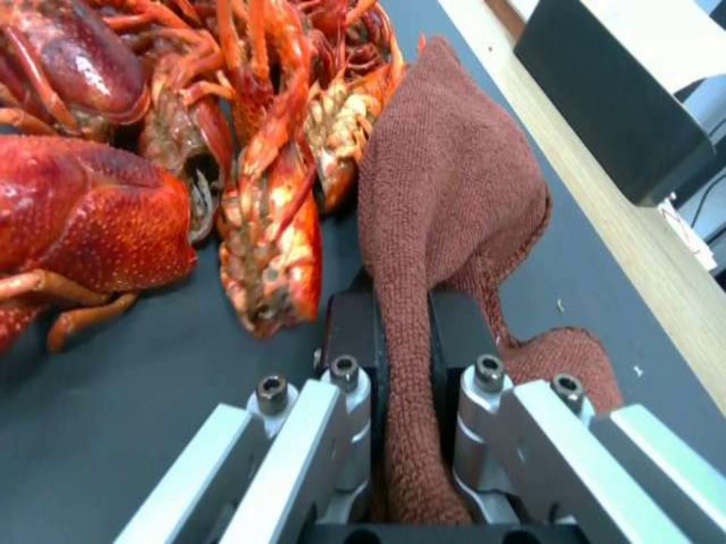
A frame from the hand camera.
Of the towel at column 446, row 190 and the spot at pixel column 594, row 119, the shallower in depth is the towel at column 446, row 190.
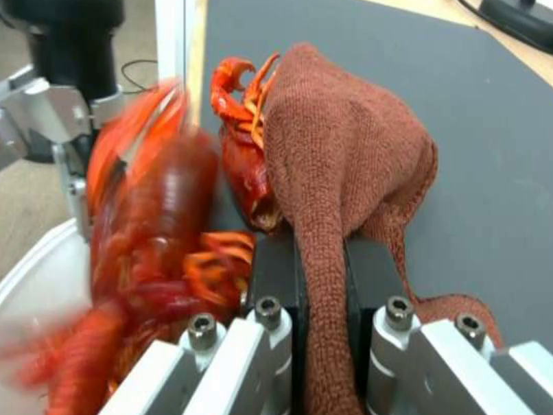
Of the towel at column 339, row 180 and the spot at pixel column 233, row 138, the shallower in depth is the towel at column 339, row 180.
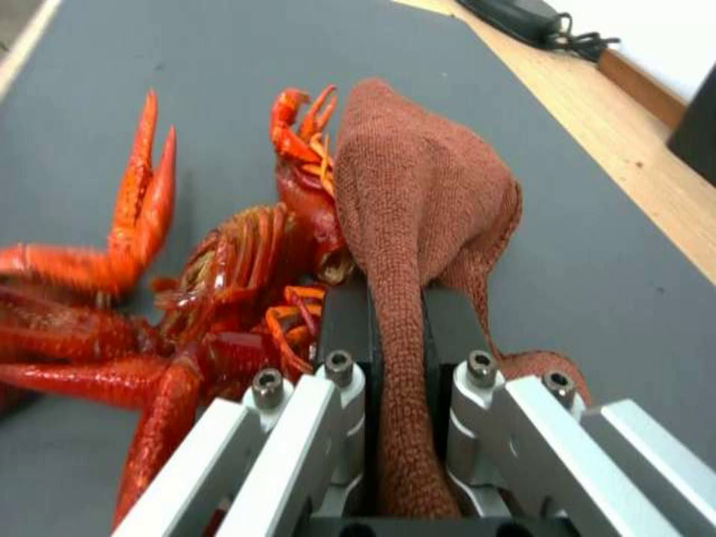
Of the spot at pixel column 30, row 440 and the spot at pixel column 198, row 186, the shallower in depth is the spot at pixel column 30, row 440.
